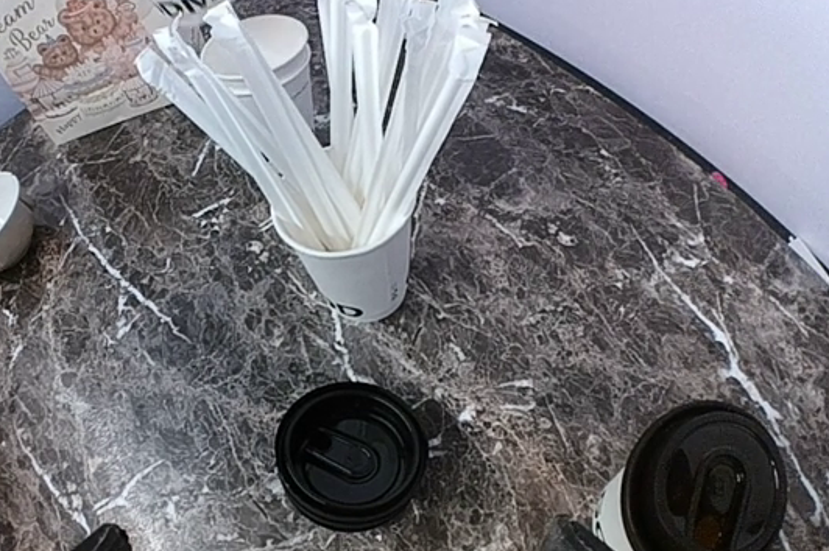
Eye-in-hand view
**Question:** Were the paper bag at (63, 24) exchanged with an item placed at the very middle of the picture, in which direction, left or right, would the paper bag at (63, 24) be carried? Return JSON.
**Answer:** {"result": "right"}

**Question:** Measuring distance in pixels from the image's bottom edge, which of the cup or the lid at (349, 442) is closer? Return JSON.
**Answer:** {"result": "the lid"}

